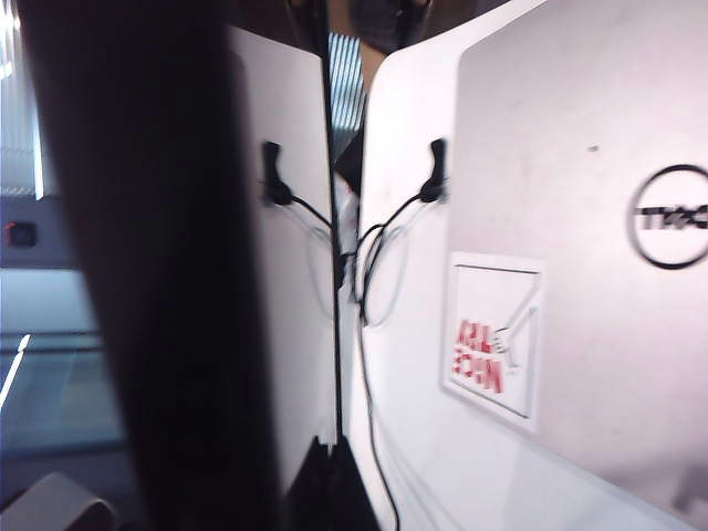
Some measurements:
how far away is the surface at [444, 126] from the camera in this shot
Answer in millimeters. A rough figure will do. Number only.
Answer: 390
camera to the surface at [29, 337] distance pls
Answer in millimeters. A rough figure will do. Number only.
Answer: 2929
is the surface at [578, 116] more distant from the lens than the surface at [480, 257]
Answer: no
